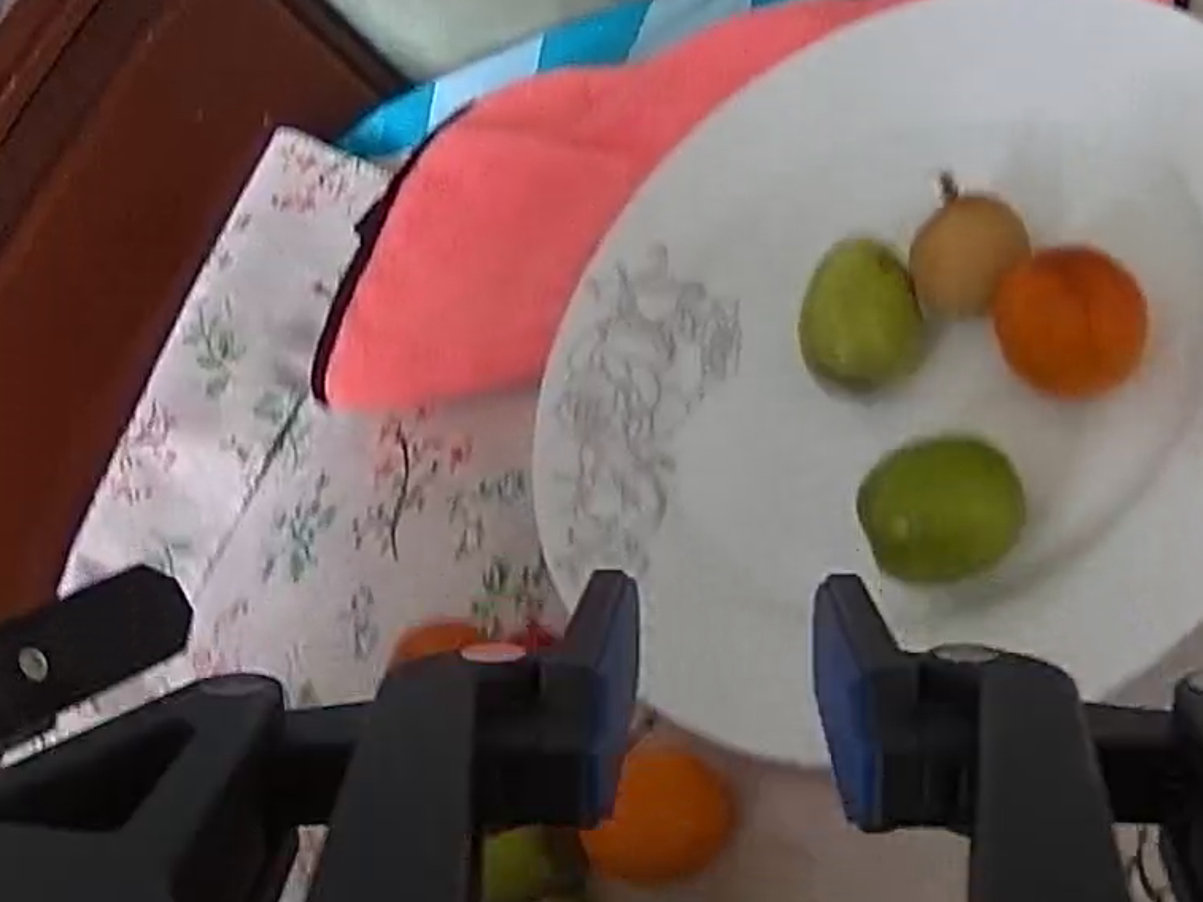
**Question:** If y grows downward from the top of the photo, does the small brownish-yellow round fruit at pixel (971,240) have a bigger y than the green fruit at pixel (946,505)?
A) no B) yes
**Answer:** A

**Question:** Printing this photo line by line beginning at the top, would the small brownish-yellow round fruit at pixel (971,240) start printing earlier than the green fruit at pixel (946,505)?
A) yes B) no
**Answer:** A

